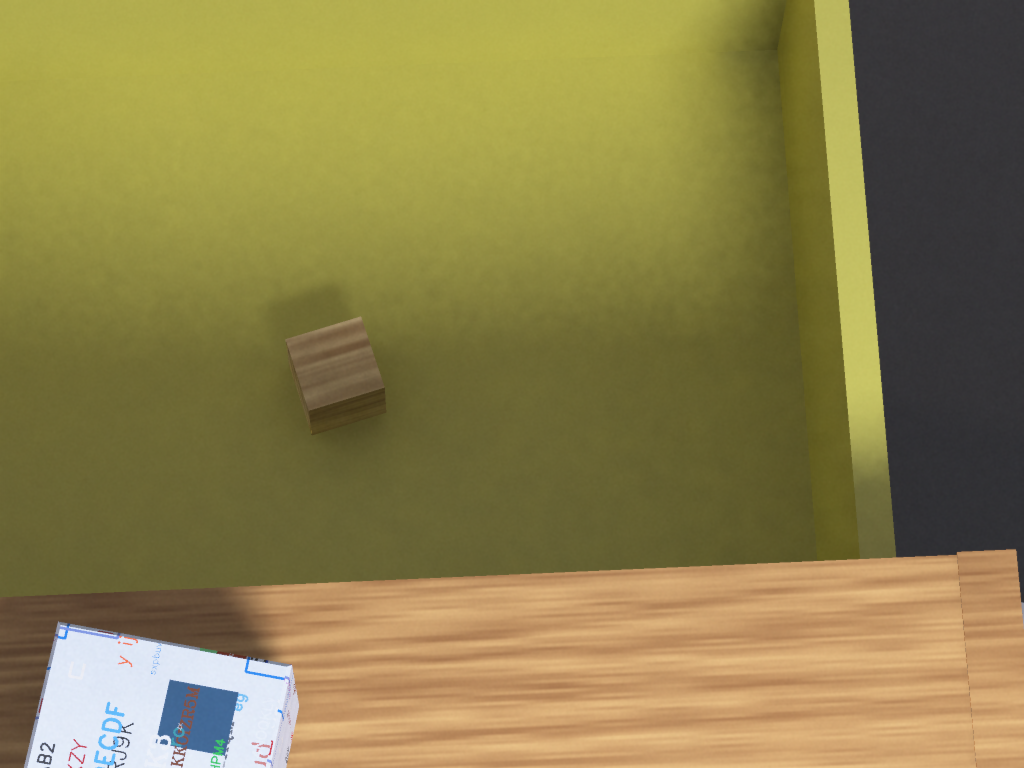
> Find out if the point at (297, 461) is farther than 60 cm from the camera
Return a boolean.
True
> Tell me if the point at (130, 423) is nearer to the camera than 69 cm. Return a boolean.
False
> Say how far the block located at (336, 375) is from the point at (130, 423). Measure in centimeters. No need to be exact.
6
